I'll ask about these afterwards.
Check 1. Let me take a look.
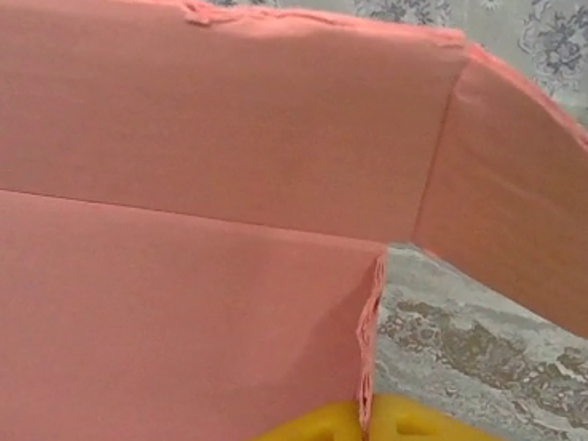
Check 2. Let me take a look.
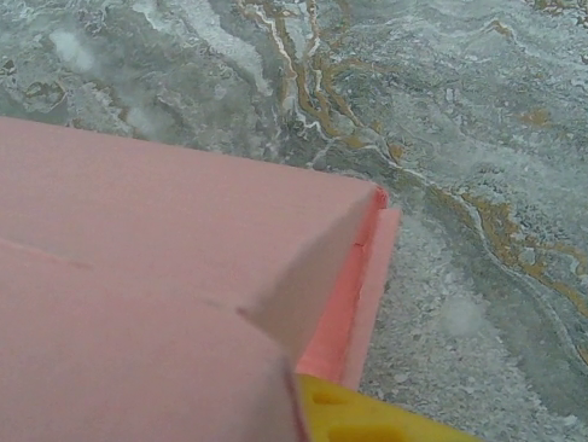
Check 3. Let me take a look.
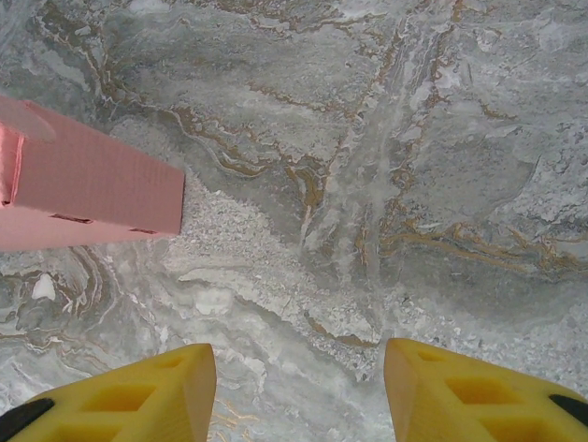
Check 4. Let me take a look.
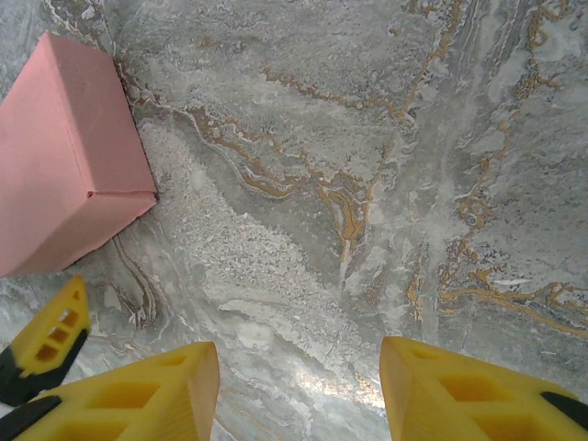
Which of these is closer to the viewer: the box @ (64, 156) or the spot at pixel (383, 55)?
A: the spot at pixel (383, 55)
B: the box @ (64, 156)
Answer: A: the spot at pixel (383, 55)
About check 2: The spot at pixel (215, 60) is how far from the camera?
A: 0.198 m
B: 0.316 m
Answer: A: 0.198 m
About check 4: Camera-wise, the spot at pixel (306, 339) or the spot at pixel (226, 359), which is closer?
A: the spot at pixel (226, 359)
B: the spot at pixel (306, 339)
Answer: B: the spot at pixel (306, 339)
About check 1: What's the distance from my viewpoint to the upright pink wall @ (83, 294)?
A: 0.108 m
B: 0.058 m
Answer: A: 0.108 m
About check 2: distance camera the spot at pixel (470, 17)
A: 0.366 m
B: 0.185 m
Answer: B: 0.185 m
